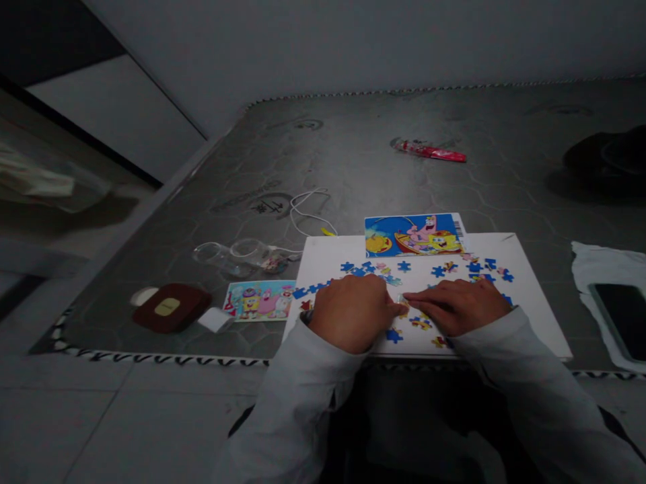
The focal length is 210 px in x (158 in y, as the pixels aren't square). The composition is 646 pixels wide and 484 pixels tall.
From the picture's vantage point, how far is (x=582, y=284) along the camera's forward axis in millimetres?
297

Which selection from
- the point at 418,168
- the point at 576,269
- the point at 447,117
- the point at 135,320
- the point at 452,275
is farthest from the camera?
the point at 447,117

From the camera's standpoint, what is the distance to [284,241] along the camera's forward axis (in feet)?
1.81

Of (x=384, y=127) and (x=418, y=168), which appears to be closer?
(x=418, y=168)

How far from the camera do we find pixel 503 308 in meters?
0.18

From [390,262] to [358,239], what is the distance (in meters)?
0.07

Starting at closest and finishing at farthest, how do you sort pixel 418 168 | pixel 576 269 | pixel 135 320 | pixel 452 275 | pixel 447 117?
1. pixel 452 275
2. pixel 576 269
3. pixel 135 320
4. pixel 418 168
5. pixel 447 117

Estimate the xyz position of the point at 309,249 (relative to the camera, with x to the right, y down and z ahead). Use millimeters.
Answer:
(-19, 17, 358)

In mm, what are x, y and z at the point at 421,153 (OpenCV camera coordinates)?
(315, -375, 623)

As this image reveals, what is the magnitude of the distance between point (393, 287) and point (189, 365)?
42.1cm

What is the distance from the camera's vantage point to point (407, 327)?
0.810ft

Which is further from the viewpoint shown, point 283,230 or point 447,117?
point 447,117

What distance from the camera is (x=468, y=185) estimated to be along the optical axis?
523mm

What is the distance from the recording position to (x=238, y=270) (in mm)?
517

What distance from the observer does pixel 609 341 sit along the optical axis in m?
0.25

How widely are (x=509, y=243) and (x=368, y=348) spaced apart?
0.955 ft

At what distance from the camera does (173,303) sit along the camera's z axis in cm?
48.4

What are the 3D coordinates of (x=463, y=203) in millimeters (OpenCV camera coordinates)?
(368, -136, 485)

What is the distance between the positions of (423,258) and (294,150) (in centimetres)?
74.9

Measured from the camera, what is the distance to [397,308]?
0.785ft

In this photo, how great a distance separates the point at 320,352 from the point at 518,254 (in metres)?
0.32

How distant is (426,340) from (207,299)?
0.43 meters

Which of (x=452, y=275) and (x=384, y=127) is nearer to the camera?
(x=452, y=275)
